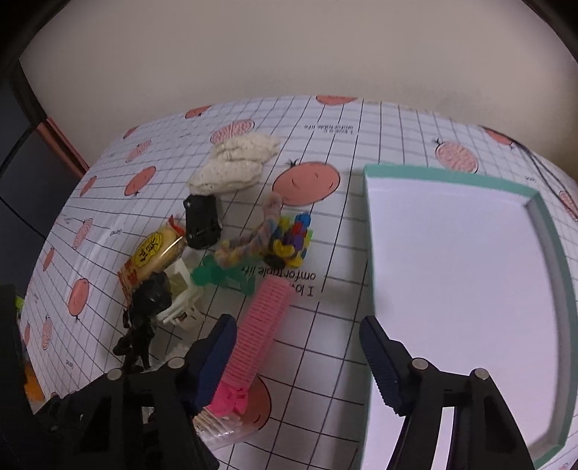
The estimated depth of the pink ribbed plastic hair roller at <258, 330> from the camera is 137 mm.
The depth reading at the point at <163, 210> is 261 mm.
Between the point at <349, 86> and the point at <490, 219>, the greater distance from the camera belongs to the point at <349, 86>.
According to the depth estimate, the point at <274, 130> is 299 mm from the camera.
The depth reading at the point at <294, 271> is 182 mm.
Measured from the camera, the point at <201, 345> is 81 mm away.
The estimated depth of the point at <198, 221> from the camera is 201 mm.
